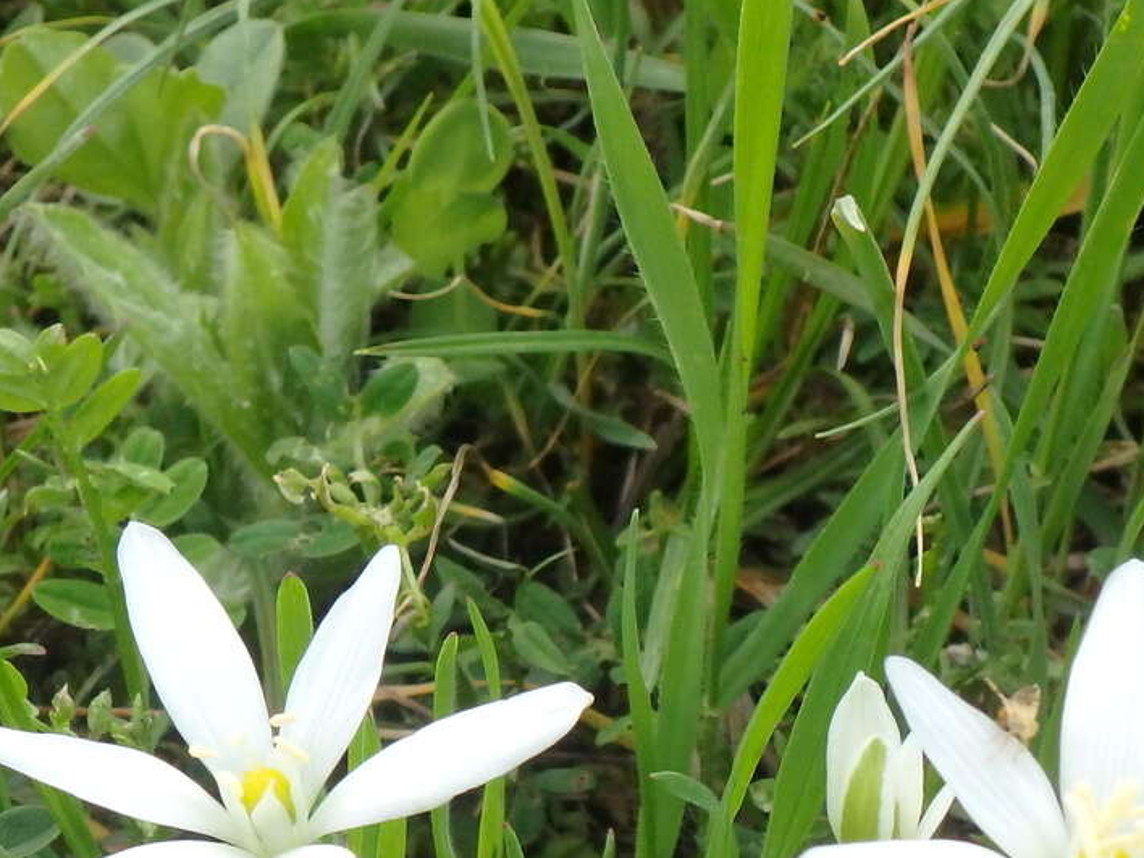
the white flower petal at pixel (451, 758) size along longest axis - 0.019 meters
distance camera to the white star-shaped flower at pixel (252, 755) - 0.205 meters
